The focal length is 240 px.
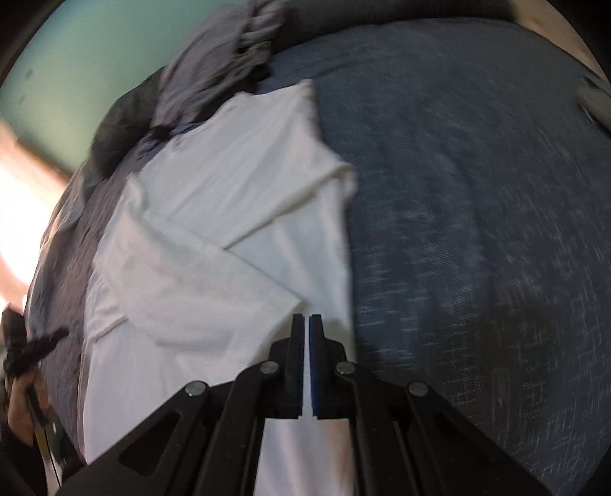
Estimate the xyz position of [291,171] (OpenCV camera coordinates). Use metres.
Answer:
(-0.016, -0.100, 0.247)

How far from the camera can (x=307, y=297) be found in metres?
0.173

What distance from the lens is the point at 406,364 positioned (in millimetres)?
125

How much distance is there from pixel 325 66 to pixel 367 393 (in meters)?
0.637

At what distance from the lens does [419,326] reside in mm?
133

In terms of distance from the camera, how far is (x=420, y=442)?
0.047 metres

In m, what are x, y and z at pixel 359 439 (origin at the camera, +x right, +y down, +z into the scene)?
(0.014, 0.048, 0.049)

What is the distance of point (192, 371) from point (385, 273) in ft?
0.655

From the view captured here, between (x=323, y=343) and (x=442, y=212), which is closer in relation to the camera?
(x=323, y=343)

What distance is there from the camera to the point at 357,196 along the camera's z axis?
0.661 feet

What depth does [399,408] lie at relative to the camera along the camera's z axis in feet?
0.209

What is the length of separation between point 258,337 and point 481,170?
0.237m

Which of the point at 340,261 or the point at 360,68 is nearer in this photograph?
the point at 340,261

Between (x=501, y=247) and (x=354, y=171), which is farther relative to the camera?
(x=354, y=171)

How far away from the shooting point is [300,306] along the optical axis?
17.0 cm

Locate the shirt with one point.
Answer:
(229,214)

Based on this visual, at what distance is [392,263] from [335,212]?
0.065 meters

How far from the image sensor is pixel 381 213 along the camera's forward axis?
0.184 metres
